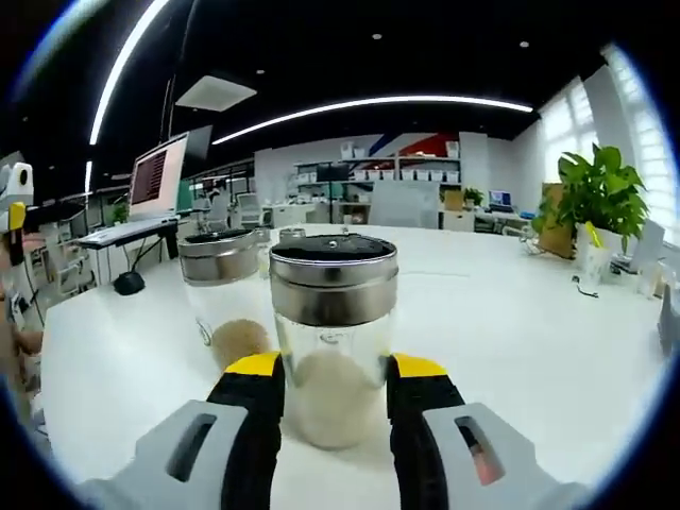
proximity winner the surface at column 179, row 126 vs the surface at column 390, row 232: surface at column 390, row 232
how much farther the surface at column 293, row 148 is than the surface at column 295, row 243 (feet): 16.2
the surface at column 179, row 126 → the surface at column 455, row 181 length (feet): 19.4
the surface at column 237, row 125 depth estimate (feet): 12.6
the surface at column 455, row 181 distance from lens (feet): 13.7
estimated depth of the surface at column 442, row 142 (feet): 13.9
